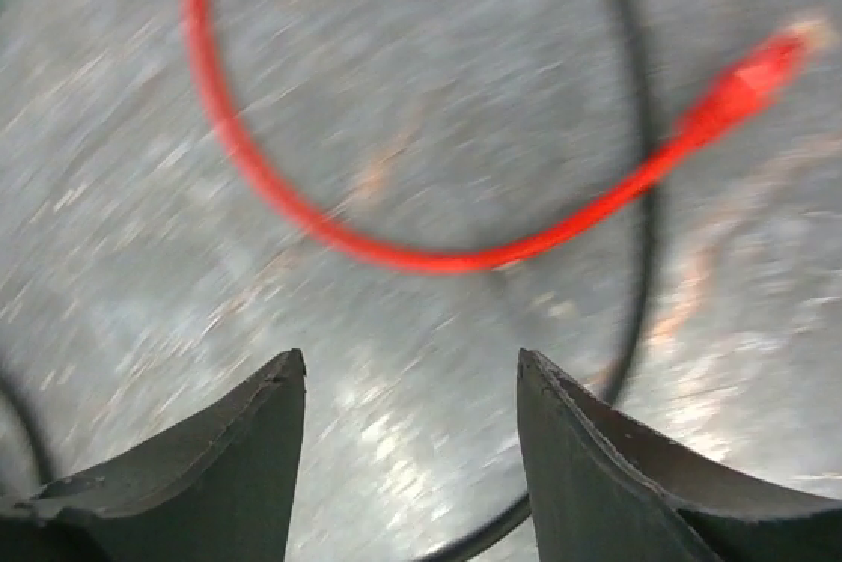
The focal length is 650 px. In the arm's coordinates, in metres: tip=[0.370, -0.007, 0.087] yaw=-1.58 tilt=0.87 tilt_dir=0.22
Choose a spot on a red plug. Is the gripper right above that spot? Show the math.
Red plug: pixel (749, 85)
Spot straight below the gripper: (474, 330)
Offset right in the image: about 0.082 m
Offset up in the image: about 0.073 m
Image right, in the arm's axes = (cos(yaw), sin(yaw)) = (cos(-1.58), sin(-1.58)) = (-0.009, -1.000)
Image up, in the arm's axes = (-sin(yaw), cos(yaw)) = (1.000, -0.009)
Move = offset right * image right + offset up * image up = 0.082 * (-0.009, -1.000) + 0.073 * (1.000, -0.009) = (0.072, -0.083) m
Target = tip + move = (0.370, -0.007) + (0.072, -0.083) = (0.442, -0.090) m
Distance to move = sqrt(0.072^2 + (-0.083)^2) = 0.110 m
Lined up (within 0.02 m)? 0.110 >= 0.02, so no
